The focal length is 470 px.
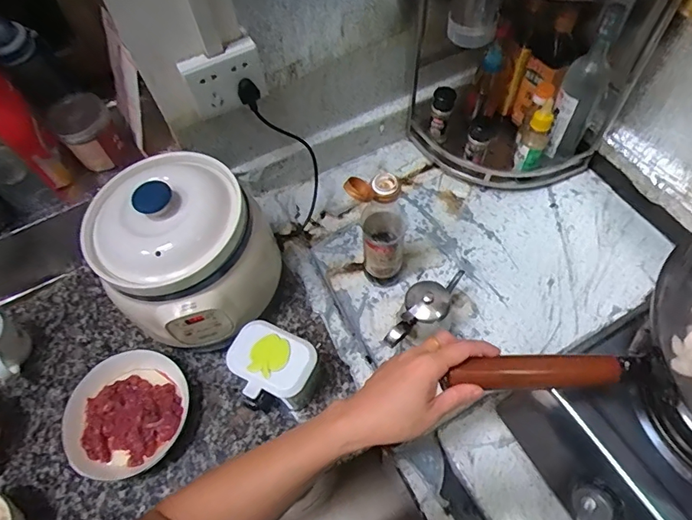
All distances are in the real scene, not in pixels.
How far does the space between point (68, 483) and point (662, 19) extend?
1001 mm

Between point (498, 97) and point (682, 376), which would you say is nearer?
point (682, 376)

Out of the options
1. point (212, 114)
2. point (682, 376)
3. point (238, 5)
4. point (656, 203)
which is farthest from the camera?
point (656, 203)

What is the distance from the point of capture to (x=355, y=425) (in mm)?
375

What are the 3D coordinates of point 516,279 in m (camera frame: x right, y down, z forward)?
(0.280, 0.032, 0.769)

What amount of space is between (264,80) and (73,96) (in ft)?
0.952

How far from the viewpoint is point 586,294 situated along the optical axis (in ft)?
2.449

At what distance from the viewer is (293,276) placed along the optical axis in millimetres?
765

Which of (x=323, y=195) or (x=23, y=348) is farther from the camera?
(x=323, y=195)

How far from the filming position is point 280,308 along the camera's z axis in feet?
2.462

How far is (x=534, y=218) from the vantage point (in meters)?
0.826

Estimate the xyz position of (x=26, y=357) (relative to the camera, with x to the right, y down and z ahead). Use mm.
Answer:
(-481, 146, 706)

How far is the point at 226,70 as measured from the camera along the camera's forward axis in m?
0.640

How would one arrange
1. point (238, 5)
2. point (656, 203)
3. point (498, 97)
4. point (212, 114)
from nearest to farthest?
point (238, 5), point (212, 114), point (656, 203), point (498, 97)

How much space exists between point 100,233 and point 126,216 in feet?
0.149

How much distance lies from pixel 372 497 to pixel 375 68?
102.0 centimetres

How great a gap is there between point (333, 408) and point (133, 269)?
334 millimetres

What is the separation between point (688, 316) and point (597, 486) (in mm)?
215

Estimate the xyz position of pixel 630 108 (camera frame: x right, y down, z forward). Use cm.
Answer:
(46.3, -24.6, 76.2)

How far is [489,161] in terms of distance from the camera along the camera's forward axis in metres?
0.923

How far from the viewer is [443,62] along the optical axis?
0.837 metres

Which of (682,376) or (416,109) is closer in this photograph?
(682,376)

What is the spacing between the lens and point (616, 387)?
58.9 centimetres
